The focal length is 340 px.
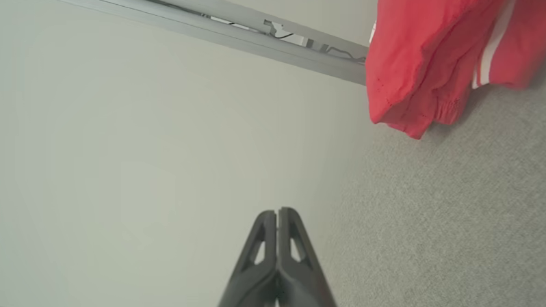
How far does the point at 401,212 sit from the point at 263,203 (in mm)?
581

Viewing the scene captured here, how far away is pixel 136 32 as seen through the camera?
649mm

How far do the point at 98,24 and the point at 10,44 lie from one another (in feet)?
0.605

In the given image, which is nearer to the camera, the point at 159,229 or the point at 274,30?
the point at 274,30

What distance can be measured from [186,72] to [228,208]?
1.118ft

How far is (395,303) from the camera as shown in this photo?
0.780 ft

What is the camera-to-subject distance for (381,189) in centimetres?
31.0

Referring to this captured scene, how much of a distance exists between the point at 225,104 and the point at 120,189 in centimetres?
34.8

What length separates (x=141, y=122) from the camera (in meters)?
0.736

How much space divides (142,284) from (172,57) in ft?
2.265

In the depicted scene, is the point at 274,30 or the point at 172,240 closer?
the point at 274,30

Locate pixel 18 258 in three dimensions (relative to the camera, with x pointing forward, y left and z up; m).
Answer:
(0.944, 0.741, -0.306)

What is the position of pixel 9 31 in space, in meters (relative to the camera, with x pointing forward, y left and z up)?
(0.647, 0.494, 0.230)

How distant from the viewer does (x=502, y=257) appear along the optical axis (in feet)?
0.542

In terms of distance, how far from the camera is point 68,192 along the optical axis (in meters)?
0.825

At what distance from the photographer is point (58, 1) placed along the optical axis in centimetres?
62.6

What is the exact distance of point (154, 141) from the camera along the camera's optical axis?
756mm

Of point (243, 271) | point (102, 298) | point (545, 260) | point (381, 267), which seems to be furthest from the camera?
point (102, 298)

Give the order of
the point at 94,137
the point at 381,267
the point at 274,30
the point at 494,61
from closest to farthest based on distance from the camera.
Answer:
the point at 494,61 → the point at 381,267 → the point at 274,30 → the point at 94,137

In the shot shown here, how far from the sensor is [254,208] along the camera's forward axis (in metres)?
0.837

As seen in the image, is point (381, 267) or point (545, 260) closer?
point (545, 260)

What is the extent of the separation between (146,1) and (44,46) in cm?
22.4

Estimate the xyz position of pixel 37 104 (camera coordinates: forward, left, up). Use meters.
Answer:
(0.718, 0.495, 0.102)
